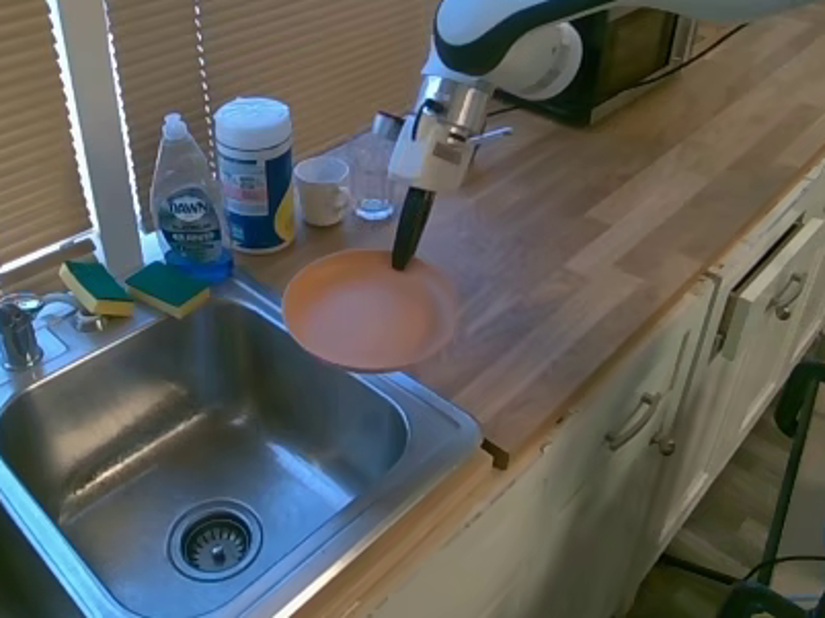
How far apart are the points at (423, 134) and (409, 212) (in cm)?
11.8
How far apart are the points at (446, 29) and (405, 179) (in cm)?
16.5
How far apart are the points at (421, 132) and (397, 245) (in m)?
0.158
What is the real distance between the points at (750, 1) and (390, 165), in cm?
36.9
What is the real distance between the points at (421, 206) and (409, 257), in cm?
6.4
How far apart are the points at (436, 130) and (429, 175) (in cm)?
5.6
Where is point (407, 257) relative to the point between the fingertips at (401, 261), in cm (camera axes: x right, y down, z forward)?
0.6, -0.6, -1.2
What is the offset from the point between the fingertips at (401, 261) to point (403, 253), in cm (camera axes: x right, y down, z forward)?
0.1, -1.0, -1.0
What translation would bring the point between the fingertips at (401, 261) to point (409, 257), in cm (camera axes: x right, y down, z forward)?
0.8, -0.6, -1.3
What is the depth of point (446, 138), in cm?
93.6
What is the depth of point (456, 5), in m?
0.811
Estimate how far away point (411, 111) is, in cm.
95.4
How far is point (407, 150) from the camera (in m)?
0.881
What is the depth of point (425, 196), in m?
0.954
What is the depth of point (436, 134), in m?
0.896
